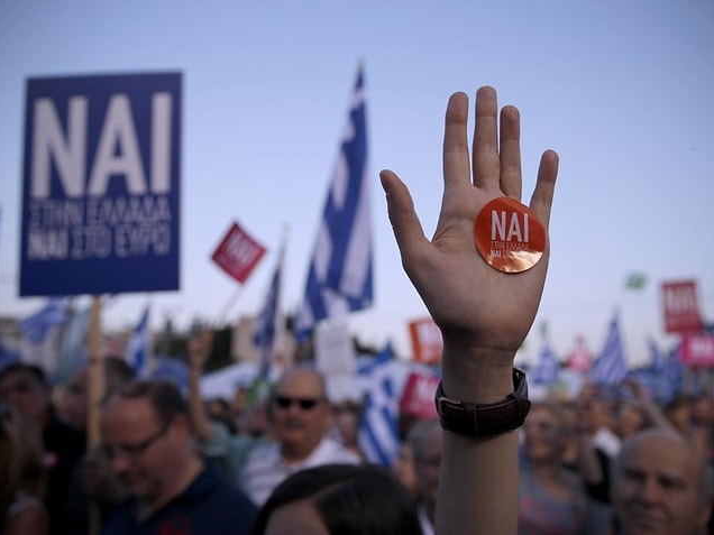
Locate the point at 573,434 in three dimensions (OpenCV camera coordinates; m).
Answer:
(1.57, 1.21, 5.33)

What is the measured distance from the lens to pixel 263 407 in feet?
25.1

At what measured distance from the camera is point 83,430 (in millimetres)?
4598

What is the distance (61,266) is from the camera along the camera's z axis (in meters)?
3.75

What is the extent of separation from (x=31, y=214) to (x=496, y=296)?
3247 millimetres

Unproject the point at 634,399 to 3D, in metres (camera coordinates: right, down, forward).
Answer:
(2.01, 0.96, 5.32)

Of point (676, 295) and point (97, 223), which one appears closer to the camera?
point (97, 223)

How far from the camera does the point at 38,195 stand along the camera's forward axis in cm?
387

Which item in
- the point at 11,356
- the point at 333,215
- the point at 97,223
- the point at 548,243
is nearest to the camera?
the point at 548,243

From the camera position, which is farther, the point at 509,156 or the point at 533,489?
the point at 533,489

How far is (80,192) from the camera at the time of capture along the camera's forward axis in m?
3.86

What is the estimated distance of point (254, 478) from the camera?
3.93m

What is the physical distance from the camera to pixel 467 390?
1221 mm

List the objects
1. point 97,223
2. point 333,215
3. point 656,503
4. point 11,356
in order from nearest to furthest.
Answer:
point 656,503
point 97,223
point 333,215
point 11,356

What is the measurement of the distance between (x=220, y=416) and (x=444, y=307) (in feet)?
31.0

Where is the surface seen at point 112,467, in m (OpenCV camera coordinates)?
(-0.92, 0.75, 2.76)

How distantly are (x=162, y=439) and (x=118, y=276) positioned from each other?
1192 mm

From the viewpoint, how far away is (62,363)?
28.4 ft

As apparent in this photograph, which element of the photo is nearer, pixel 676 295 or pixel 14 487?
pixel 14 487

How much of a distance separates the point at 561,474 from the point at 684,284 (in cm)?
963

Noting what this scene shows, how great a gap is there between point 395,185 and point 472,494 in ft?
1.74

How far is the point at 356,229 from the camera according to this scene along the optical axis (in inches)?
241

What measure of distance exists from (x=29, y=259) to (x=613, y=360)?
35.9 feet
